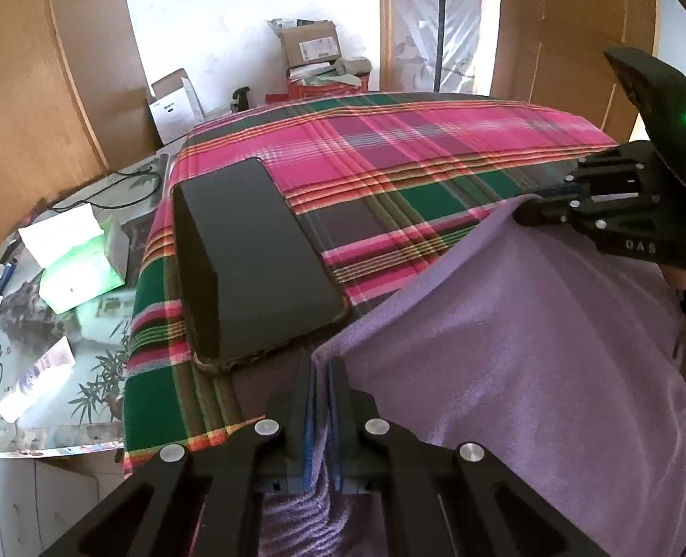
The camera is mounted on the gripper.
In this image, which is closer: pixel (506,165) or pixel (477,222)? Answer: Pixel (477,222).
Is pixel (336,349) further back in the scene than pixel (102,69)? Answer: No.
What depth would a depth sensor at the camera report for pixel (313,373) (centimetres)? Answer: Approximately 10.7 cm.
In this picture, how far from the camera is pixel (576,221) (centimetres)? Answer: Approximately 14.6 cm.
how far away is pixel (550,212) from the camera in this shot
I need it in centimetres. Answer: Approximately 16.3 cm.
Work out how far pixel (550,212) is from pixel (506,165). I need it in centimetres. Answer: Approximately 11.4 cm.
